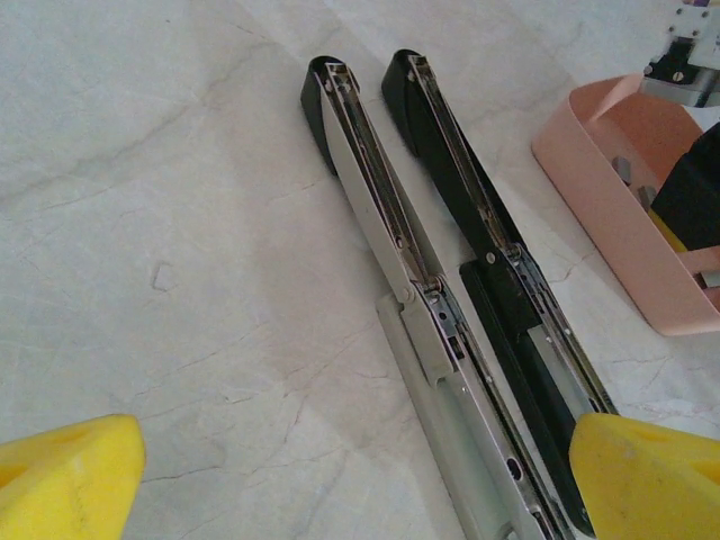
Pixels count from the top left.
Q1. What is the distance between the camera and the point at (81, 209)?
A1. 0.19 meters

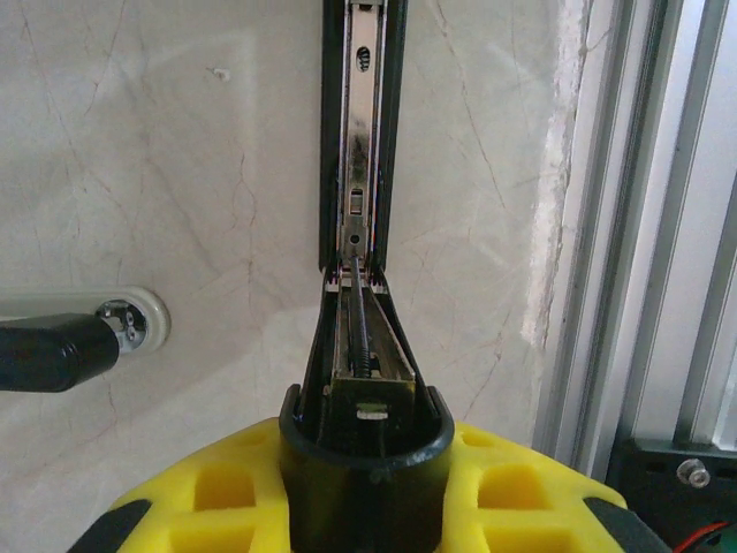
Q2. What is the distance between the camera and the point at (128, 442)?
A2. 0.25 meters

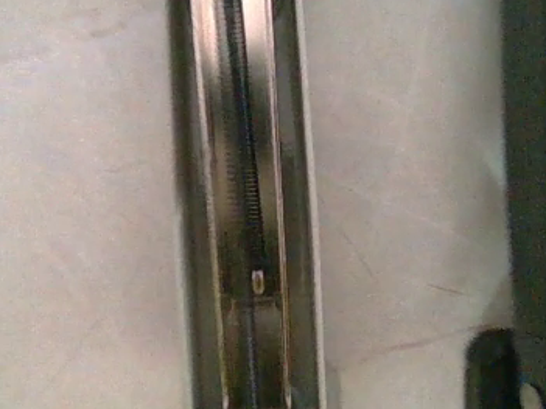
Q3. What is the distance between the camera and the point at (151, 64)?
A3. 0.12 meters

